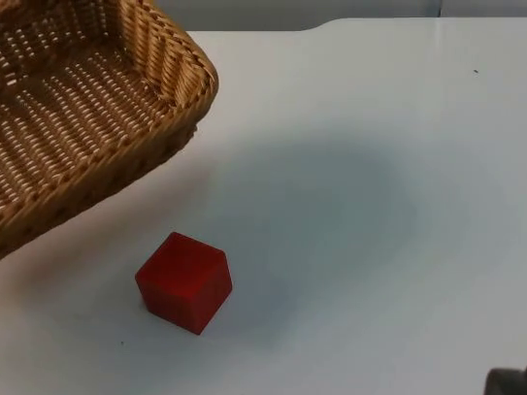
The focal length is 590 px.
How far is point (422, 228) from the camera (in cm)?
53.2
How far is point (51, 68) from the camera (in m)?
0.507
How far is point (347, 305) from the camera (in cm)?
48.1
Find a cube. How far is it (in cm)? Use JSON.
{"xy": [183, 281], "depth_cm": 43.6}
